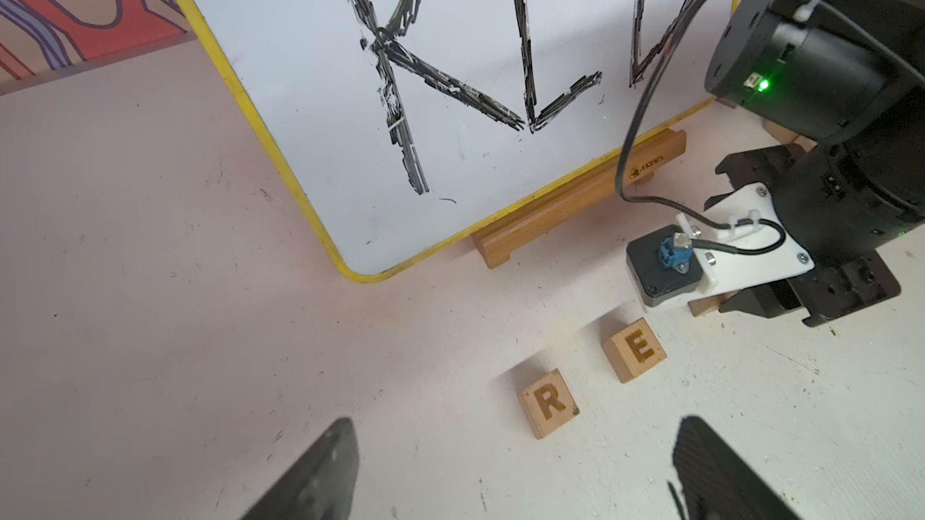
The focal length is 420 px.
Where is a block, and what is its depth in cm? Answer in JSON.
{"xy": [634, 350], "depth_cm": 31.1}
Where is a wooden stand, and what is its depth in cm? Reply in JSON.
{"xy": [592, 187], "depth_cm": 34.2}
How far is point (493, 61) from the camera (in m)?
0.258
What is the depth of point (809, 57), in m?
0.173
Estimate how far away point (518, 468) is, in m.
0.288
